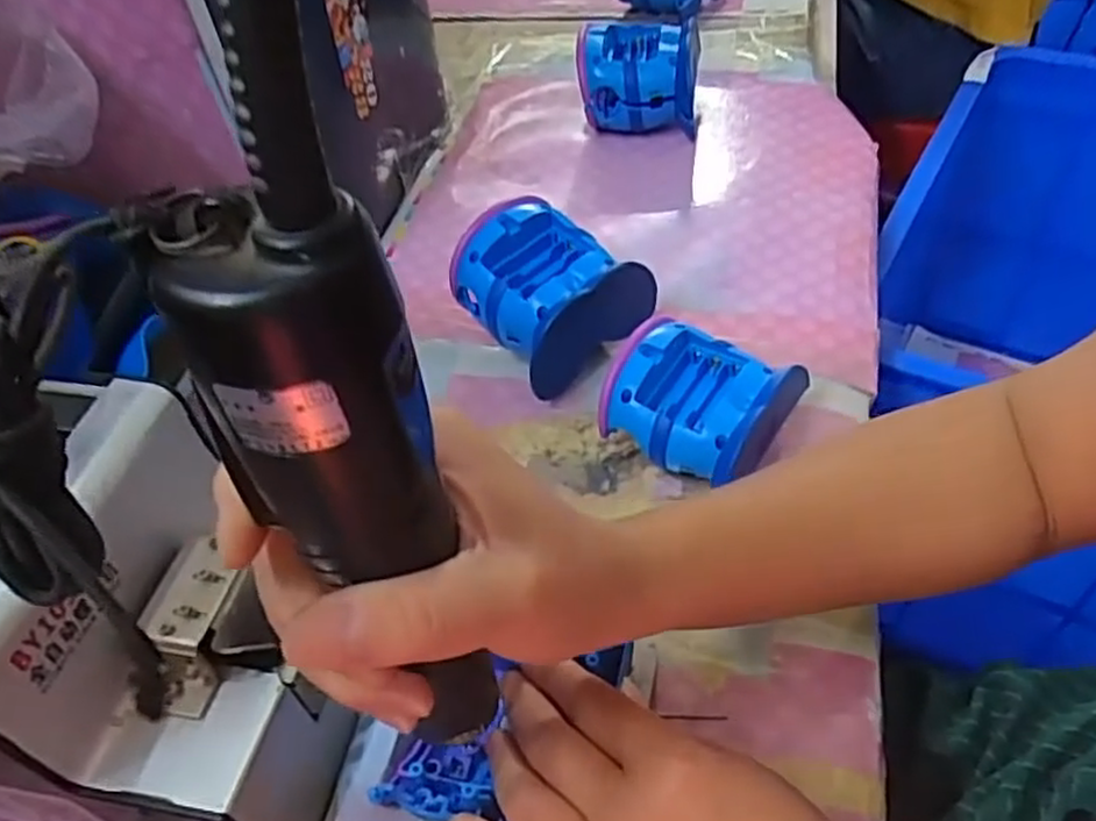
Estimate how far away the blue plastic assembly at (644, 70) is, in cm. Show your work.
Edge pixels: (576, 76), (697, 76)
True size ≈ 9.1 cm
Size in pixels = 697 - 576 = 121 px
Focal length ≈ 820 px
Depth = focal length · true size / size in pixels = 820 · 9.1 / 121 = 61.7 cm
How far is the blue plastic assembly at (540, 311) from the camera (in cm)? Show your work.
Edge pixels: (484, 212), (605, 349)
True size ≈ 10.6 cm
Size in pixels = √((605 - 484)² + (349 - 212)²) = 183 px
Depth = focal length · true size / size in pixels = 820 · 10.6 / 183 = 47.5 cm
